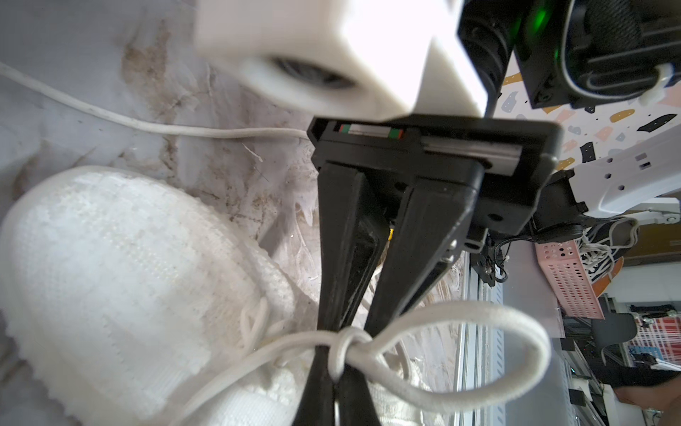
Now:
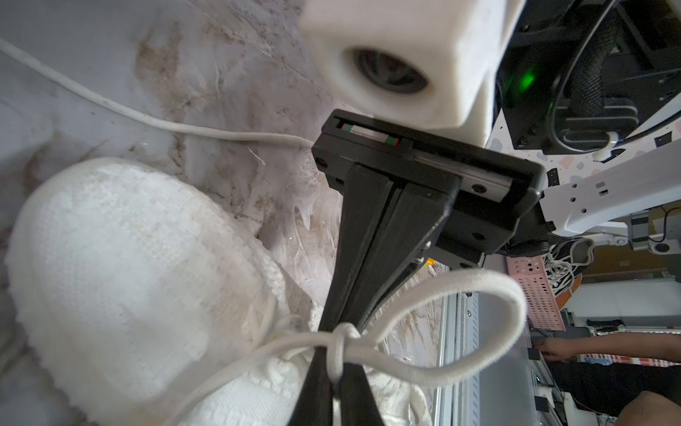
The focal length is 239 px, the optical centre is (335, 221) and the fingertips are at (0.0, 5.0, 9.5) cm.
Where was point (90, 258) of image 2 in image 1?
[72, 270]
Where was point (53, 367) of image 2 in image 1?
[46, 379]
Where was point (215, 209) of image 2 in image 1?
[203, 213]
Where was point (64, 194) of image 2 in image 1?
[40, 207]
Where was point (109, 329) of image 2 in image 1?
[94, 341]
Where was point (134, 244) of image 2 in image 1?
[118, 253]
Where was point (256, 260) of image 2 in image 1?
[248, 262]
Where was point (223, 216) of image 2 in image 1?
[211, 219]
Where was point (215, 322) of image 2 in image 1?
[207, 329]
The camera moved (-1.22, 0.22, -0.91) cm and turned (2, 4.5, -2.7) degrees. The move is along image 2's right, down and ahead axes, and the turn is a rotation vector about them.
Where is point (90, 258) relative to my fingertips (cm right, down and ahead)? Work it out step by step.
Same point in image 1: (72, 270)
Lens distortion: small
Without the rotation = (72, 270) rotated by (-2, -4.5, 2.7) degrees = (22, 270)
Disparity in x = 22 - 90 = -68 px
Pixels from centre = 22 - 335 = -313 px
Depth = (focal length · move right - pixels from centre · move ahead) / disparity = (239 · (-1.22) - (-313) · (-0.91)) / (-68) = (-291.58 - 284.83) / (-68) = -576.41 / (-68) = 8.5 cm
Right of the camera = (x - centre x) · depth / focal length = (90 - 335) · 8.5 / 239 = -8.7 cm
Down from the camera = (y - centre y) · depth / focal length = (258 - 221) · 8.5 / 239 = 1.3 cm
From the fingertips = (right, down, depth) - fingertips = (-8.7, 1.3, 8.5) - (0.0, 5.0, 9.5) = (-8.7, -3.7, -1.0) cm
Between the fingers? no
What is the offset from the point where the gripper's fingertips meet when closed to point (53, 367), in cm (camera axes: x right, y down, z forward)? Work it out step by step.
Same point in image 1: (46, 379)
Lens distortion: small
Without the rotation = (46, 379) rotated by (-2, -4.5, 2.7) degrees = (-22, 394)
Disparity in x = -22 - 53 = -75 px
Pixels from centre = -22 - 335 = -357 px
Depth = (focal length · move right - pixels from centre · move ahead) / disparity = (239 · (-1.22) - (-357) · (-0.91)) / (-75) = (-291.58 - 324.87) / (-75) = -616.45 / (-75) = 8.2 cm
Right of the camera ≈ -9.8 cm
Down from the camera ≈ 4.7 cm
From the fingertips = (right, down, depth) - fingertips = (-9.8, 4.7, 8.2) - (0.0, 5.0, 9.5) = (-9.8, -0.3, -1.3) cm
Between the fingers? no
